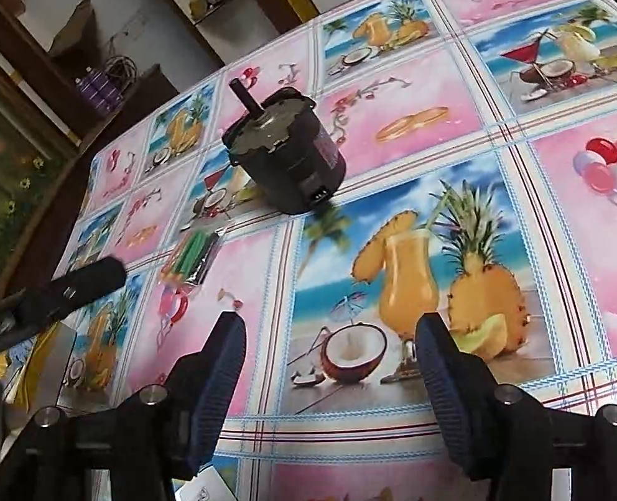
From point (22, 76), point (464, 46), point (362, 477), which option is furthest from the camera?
point (22, 76)

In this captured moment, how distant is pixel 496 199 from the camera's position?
17.1cm

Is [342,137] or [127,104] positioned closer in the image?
[342,137]

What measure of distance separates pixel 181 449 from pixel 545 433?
0.245ft

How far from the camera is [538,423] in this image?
0.210ft

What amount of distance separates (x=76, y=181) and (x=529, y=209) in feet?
4.867

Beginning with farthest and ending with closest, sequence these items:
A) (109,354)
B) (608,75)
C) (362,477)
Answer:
(109,354) > (608,75) > (362,477)

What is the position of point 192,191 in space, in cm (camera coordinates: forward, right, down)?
(36.5, -11.5, -5.7)

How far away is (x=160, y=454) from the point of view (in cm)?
6.6

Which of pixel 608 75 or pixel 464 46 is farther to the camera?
pixel 464 46

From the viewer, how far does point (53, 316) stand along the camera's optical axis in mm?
140

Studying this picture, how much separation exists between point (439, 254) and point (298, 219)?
10.3 centimetres

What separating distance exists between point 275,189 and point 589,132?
0.617ft

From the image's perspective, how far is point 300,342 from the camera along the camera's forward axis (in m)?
0.191

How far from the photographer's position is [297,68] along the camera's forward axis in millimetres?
392

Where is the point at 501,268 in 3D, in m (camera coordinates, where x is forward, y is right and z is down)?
(0.151, 0.083, 0.009)

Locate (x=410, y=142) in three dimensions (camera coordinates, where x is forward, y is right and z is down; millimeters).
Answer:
(230, 64, -68)

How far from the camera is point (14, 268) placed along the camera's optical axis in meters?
0.949

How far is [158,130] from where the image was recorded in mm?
510

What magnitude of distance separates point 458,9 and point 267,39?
4.147ft

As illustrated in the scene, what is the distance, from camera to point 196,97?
0.485m

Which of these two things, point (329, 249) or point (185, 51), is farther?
point (185, 51)

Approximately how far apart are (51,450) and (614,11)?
39.1cm
